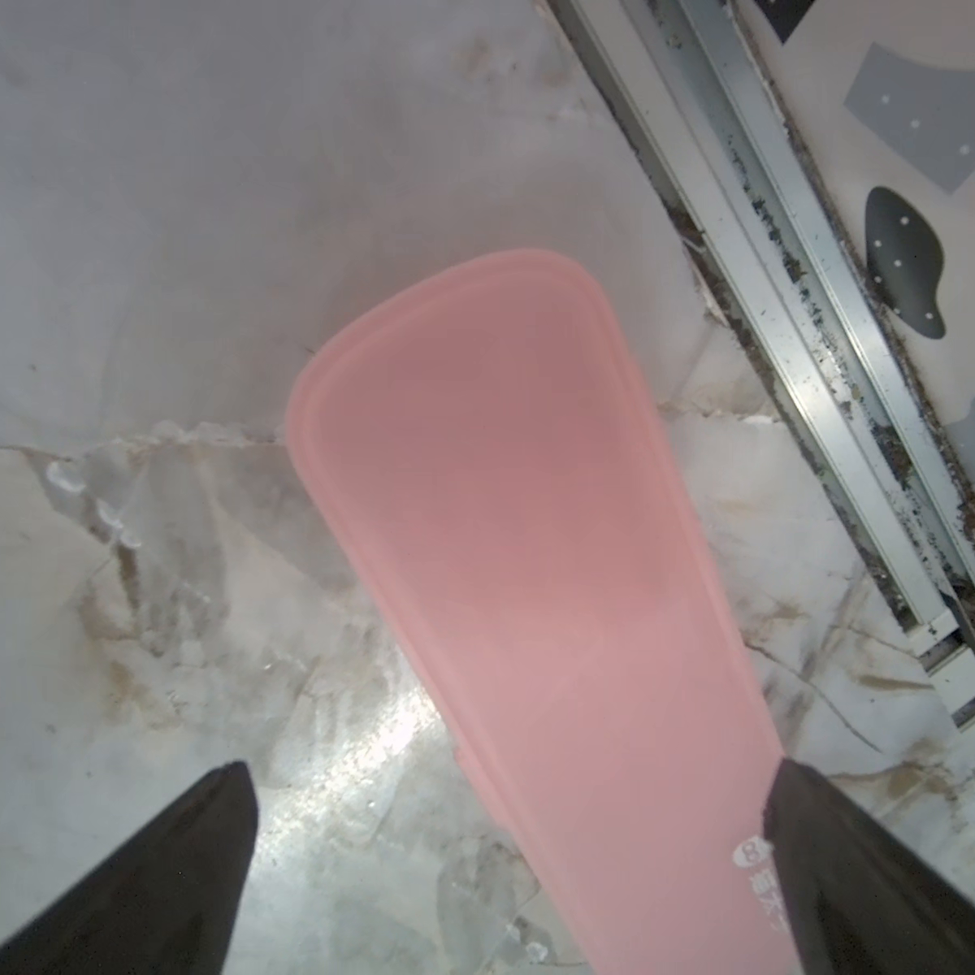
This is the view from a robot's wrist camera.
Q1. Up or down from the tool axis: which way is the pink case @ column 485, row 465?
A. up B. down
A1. A

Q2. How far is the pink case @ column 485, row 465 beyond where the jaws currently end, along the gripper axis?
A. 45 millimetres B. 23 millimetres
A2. A

